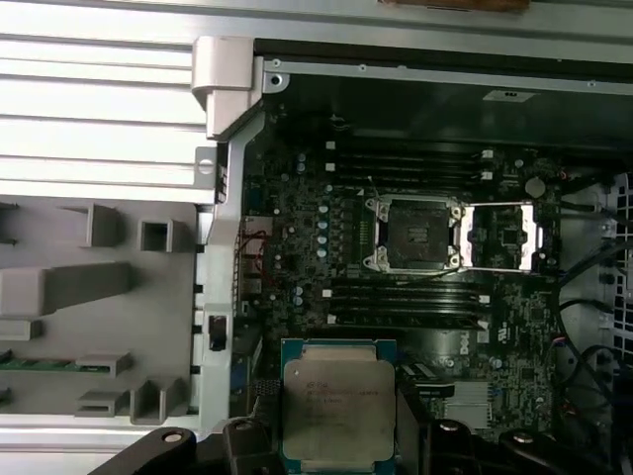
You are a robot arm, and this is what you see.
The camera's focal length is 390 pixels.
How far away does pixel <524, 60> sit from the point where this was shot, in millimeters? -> ~228 millimeters
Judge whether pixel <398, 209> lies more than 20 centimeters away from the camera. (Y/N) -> Y
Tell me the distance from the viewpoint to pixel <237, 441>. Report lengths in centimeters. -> ~10.0 centimeters
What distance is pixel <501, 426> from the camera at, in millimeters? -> ~373 millimeters
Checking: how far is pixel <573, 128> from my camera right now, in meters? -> ~0.318 meters
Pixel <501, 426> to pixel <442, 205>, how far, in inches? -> ~8.6 inches
